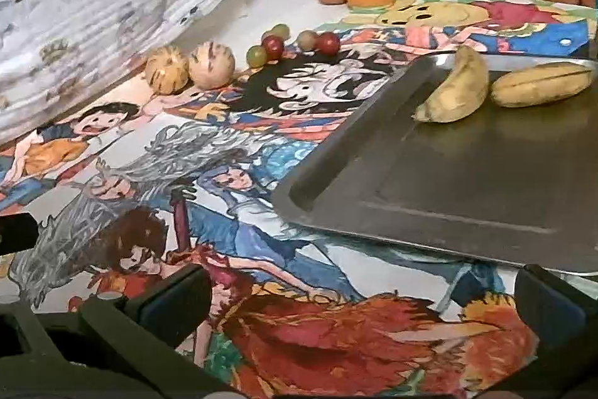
Prompt: Can you tell me if the reddish fruit at (271, 44) is right or left of the small banana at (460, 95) in this shot?
Response: left

Prompt: To reach the metal tray at (505, 186) in this image, which way should the reddish fruit at (271, 44) go vertically?
Response: down

Prompt: In this photo, with respect to the reddish fruit at (271, 44), does the metal tray at (505, 186) appear left or right?
Response: right

Prompt: In the robot's view, is the small banana narrower than 1 centimetre? Reply YES or NO.
Response: NO

Prompt: Which direction on screen, down or up, brings the small banana to the metal tray at (505, 186)?
Response: down

